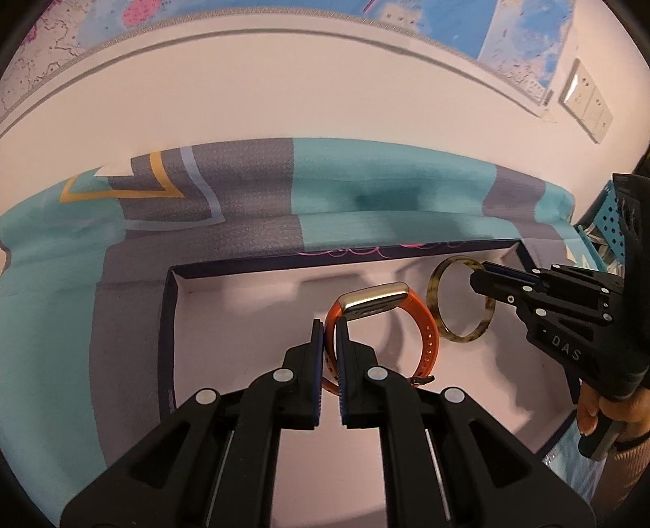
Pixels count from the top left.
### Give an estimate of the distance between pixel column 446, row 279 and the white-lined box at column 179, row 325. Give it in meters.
around 0.196m

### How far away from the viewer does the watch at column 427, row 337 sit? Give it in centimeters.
around 13.5cm

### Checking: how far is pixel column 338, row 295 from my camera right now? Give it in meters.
around 0.164m

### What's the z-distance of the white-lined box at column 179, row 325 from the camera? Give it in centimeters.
around 12.5cm

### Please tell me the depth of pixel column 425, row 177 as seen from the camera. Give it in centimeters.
around 23.6cm

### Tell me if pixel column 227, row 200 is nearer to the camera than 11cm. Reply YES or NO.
NO

